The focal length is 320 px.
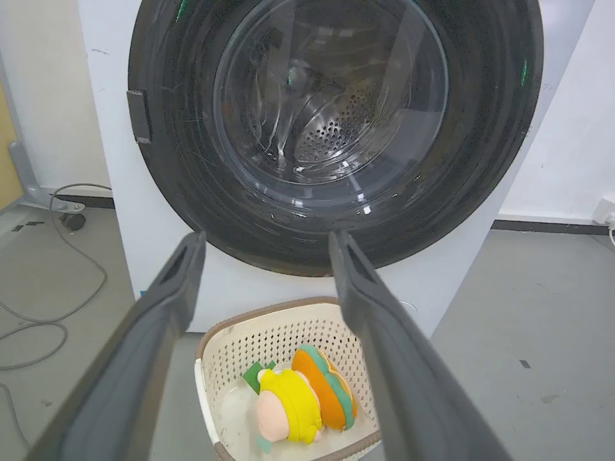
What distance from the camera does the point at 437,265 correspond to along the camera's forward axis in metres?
0.581

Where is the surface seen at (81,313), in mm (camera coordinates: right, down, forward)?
(-511, 190, 658)

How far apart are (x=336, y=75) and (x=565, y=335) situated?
2.771ft

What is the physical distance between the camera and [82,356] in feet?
1.878

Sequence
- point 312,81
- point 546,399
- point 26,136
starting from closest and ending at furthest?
point 312,81 → point 546,399 → point 26,136

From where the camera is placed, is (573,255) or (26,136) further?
(573,255)

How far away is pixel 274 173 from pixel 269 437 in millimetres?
403

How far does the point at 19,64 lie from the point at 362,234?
1025 millimetres

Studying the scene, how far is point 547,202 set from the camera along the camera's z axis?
46.28 inches

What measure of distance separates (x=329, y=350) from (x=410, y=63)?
1.671 feet

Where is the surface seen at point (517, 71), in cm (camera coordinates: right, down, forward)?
(23.7, -18.0, 36.4)

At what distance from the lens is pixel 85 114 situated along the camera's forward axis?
845mm

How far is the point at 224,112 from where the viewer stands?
1.373 ft

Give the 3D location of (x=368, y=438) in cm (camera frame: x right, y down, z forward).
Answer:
(7.3, 25.5, 39.2)

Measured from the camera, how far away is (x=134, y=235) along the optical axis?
482 millimetres

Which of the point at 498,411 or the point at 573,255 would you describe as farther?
the point at 573,255

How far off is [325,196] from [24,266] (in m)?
0.827

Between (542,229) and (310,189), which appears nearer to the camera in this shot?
(310,189)

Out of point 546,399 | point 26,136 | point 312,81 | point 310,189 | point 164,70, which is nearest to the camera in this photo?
point 164,70

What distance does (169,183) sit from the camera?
0.409 meters

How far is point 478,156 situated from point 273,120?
0.281 meters

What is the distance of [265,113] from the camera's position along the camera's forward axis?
44.3cm

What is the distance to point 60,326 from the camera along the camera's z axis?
2.043ft
